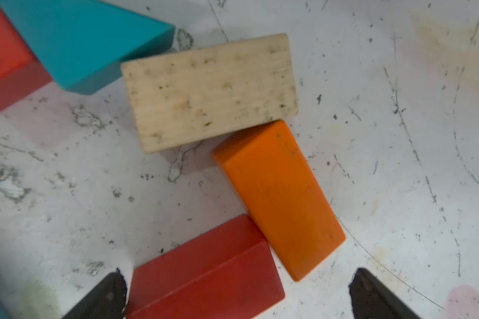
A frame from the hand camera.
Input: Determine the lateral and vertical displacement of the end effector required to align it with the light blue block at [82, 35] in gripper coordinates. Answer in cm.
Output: It's 4.6 centimeters to the left and 8.0 centimeters up in the gripper's frame.
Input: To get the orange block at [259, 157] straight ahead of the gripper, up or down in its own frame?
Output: In the gripper frame, the vertical direction toward the orange block at [259, 157] is up.
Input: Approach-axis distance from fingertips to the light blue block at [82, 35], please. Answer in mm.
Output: Approximately 19 millimeters.
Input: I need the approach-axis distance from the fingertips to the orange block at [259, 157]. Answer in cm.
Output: 2.2 centimeters more.
